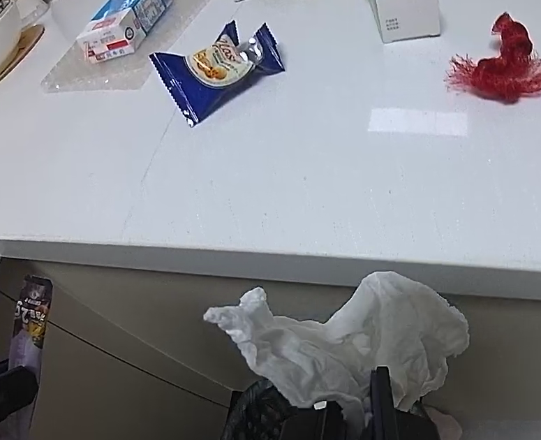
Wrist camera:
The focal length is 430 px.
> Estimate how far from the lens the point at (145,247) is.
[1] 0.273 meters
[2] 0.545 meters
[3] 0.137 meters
[1] 0.273 meters
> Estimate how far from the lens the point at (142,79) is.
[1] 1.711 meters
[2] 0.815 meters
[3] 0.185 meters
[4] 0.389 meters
[4] 0.389 meters
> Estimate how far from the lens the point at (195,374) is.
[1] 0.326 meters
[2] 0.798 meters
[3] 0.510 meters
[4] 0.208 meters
[2] 0.798 meters
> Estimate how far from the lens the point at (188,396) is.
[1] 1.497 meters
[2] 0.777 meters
[2] 0.777 meters
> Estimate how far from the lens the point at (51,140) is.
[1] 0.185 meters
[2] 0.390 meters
[2] 0.390 meters
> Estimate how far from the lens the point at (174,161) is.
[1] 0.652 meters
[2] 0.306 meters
[2] 0.306 meters
